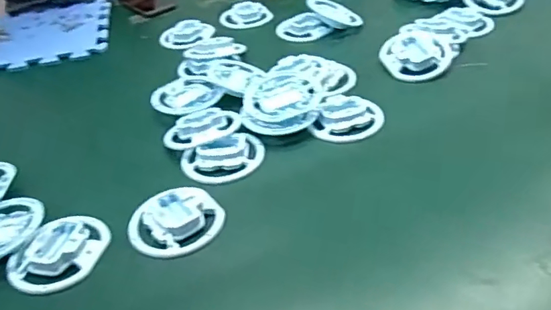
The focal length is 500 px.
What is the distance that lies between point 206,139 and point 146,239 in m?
0.174

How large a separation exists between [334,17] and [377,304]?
0.581 metres

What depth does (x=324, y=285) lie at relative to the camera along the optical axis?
52.7cm

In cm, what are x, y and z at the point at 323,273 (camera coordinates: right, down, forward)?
(5.1, 12.5, 53.0)

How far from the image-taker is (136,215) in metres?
0.575

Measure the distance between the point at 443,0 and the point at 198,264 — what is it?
742 mm

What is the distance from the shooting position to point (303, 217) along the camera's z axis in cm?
55.8

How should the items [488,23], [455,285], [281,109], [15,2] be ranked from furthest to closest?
[15,2]
[488,23]
[281,109]
[455,285]

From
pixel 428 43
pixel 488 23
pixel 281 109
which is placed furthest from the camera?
pixel 488 23

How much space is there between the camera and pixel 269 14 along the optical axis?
104.3cm

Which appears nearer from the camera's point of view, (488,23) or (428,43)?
(428,43)

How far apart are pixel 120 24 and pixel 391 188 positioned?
75.1 cm

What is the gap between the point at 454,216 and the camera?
1.771 ft

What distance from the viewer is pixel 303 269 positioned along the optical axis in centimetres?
53.2

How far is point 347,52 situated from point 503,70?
24.8cm

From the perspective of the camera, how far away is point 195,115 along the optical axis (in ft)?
2.296

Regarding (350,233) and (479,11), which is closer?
(350,233)

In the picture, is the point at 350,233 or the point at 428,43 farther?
the point at 428,43

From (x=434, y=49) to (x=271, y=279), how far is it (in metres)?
0.463

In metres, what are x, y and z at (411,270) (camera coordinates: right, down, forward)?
(0.143, 0.121, 0.524)

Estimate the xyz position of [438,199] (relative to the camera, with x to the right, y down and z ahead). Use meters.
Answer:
(0.181, 0.049, 0.555)

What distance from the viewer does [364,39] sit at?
0.896 m

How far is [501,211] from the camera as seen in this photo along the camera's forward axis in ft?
1.747
